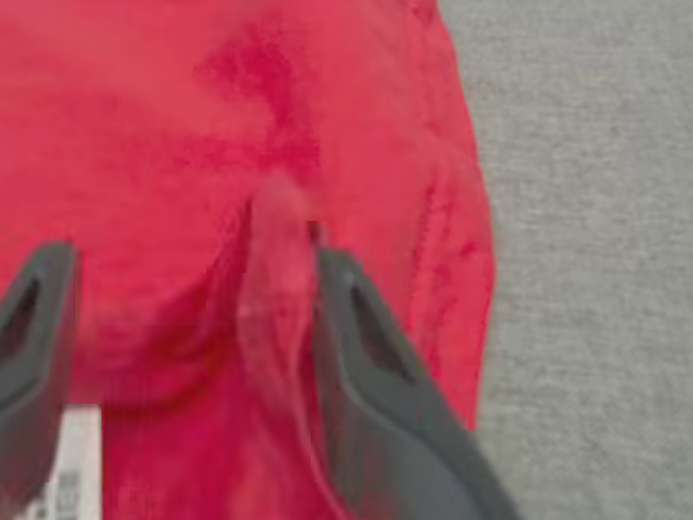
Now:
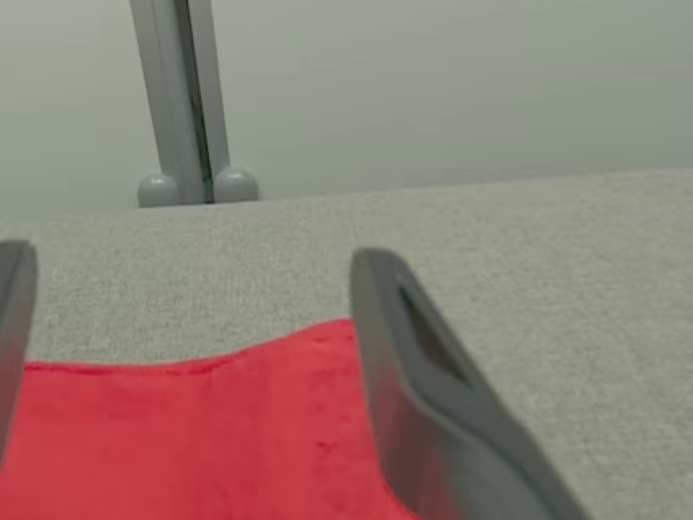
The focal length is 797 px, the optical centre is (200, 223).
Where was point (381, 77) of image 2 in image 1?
out of view
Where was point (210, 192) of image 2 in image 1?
out of view
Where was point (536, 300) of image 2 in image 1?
out of view
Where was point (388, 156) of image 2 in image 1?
out of view
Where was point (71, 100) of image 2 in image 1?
out of view
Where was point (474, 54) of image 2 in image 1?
out of view
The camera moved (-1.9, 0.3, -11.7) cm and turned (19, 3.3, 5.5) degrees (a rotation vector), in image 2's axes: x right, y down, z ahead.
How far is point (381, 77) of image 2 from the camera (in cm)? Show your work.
Match in image 1: out of view, so can't triangulate
Depth by eye ≈ 65.2 cm
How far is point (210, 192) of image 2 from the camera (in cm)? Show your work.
Match in image 1: out of view, so can't triangulate
Depth by eye ≈ 73.8 cm
